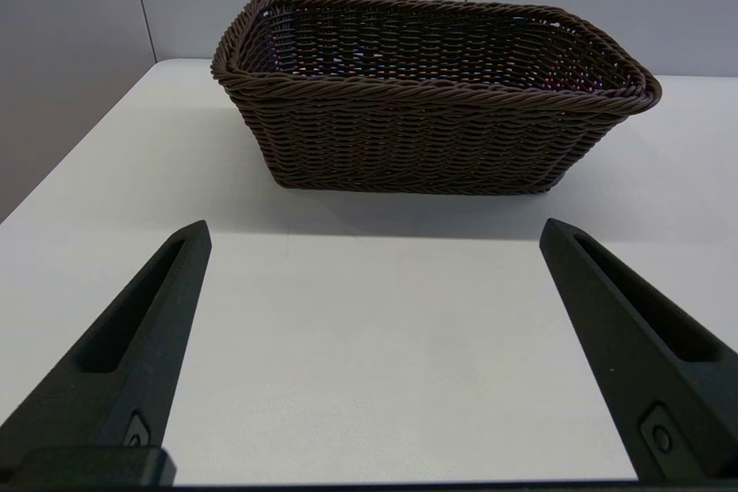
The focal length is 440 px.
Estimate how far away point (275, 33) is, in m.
0.40
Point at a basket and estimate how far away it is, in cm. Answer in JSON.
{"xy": [415, 96], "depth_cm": 26.6}
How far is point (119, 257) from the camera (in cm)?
29.2
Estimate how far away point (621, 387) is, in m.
0.09
